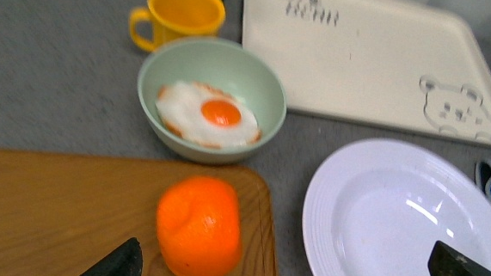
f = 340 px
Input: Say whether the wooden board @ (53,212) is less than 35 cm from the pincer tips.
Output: yes
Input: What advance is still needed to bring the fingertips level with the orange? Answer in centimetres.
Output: 10.8 cm
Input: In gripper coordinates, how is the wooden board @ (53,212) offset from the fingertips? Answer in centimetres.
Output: 16.3 cm left, 8.1 cm down, 14.2 cm forward
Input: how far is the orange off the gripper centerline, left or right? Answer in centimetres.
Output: 4.4 cm left
